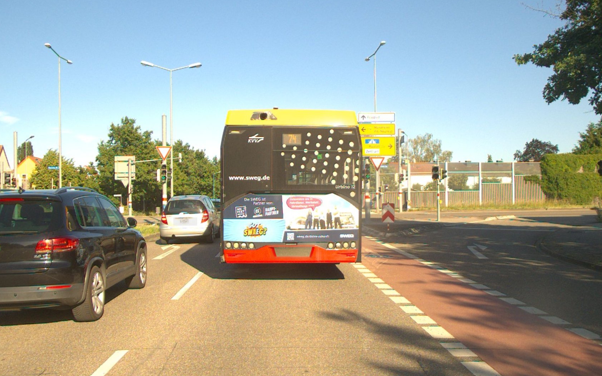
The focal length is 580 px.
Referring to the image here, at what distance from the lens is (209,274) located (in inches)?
455

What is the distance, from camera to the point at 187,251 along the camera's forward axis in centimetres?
1654

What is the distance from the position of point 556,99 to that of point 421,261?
564 cm

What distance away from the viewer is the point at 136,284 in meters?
9.47

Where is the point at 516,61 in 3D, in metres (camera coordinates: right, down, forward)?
(5.44, -3.05, 14.58)

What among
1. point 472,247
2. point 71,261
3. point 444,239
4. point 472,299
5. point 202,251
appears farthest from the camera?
point 444,239

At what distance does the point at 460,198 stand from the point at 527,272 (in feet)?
179

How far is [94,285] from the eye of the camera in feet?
23.6

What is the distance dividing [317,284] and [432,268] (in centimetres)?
348

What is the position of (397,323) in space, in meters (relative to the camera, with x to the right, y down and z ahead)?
(1.19, 1.60, 7.11)

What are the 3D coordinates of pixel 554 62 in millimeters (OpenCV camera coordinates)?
(6372, -3000, 14531)

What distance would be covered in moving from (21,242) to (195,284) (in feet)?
13.7

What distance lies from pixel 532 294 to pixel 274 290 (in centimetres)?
424

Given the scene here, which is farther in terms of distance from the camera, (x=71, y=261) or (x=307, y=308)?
(x=307, y=308)

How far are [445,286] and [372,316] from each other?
2968 mm

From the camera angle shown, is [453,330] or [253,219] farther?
[253,219]

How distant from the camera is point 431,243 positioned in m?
19.5

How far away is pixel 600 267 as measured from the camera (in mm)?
12879

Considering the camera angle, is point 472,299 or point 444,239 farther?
point 444,239

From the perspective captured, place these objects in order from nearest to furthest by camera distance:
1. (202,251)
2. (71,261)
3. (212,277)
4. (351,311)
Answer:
(71,261) < (351,311) < (212,277) < (202,251)

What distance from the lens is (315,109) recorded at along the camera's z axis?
10.2m

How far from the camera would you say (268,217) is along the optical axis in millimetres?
10047

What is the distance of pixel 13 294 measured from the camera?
6.27 m
